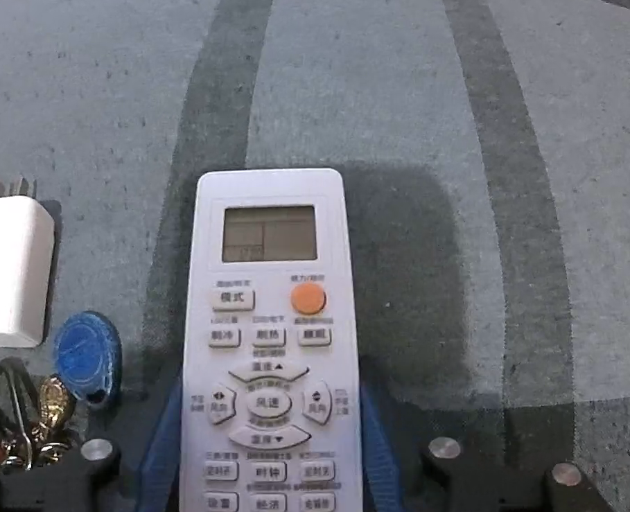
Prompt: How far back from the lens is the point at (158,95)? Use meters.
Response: 0.160 m

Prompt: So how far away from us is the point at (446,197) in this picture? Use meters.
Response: 0.144 m

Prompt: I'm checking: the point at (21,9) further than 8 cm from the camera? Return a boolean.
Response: true

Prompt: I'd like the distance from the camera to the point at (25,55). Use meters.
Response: 0.174 m

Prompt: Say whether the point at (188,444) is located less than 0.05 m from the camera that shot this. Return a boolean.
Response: false

